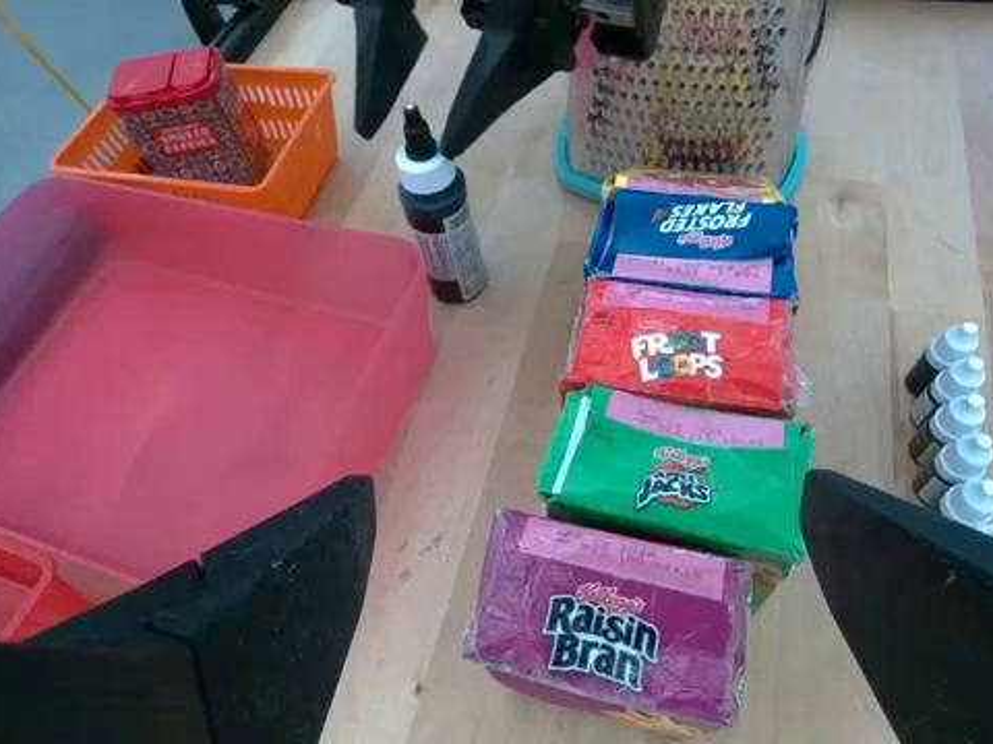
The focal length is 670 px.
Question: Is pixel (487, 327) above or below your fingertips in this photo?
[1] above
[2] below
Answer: 1

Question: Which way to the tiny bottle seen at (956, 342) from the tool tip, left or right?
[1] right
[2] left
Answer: 1

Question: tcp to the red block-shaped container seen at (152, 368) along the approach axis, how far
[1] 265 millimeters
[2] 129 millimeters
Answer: 1

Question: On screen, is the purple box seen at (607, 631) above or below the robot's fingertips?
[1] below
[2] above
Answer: 1

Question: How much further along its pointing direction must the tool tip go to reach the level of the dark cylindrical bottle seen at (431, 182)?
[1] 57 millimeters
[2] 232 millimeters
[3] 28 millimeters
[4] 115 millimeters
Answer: 2

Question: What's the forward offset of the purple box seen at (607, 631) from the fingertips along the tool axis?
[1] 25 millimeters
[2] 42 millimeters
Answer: 2

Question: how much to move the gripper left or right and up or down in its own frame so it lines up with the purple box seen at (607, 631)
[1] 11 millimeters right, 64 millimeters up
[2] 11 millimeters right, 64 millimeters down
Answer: 2

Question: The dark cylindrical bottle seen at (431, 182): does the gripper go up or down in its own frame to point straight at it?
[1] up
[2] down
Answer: 1

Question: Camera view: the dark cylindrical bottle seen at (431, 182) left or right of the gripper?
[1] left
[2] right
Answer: 1

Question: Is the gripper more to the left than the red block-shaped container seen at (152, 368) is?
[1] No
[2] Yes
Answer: 1

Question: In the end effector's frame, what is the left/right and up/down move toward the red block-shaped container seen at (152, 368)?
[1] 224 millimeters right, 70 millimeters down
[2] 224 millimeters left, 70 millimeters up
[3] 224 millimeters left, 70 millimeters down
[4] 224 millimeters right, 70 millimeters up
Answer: 3

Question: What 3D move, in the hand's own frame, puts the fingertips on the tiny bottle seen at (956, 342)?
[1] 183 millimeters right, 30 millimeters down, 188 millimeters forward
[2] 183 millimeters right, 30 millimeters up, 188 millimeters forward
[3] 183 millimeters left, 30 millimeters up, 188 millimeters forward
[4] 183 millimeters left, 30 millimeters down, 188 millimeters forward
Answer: 1

